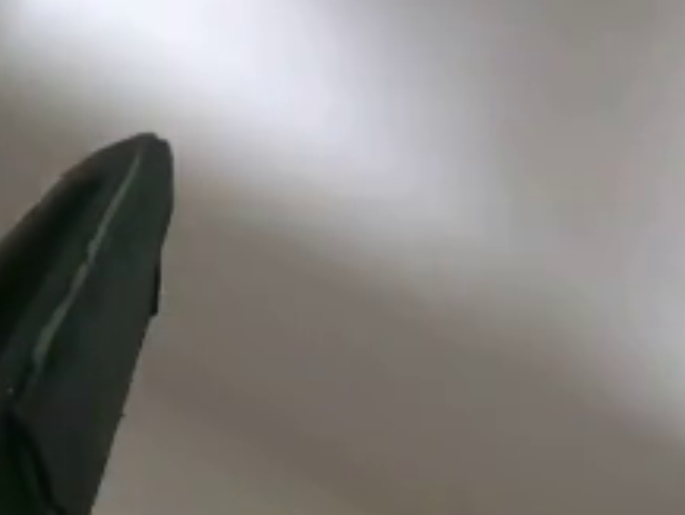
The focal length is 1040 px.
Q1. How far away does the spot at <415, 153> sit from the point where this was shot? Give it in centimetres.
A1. roughly 29.6 cm

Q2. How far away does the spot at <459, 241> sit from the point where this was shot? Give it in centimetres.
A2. roughly 29.7 cm

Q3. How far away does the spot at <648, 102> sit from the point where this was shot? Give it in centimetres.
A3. roughly 28.6 cm

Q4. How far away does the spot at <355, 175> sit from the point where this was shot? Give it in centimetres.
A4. roughly 29.9 cm

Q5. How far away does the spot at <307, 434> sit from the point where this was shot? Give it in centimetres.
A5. roughly 30.8 cm

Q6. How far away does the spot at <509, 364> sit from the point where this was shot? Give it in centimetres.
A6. roughly 30.0 cm

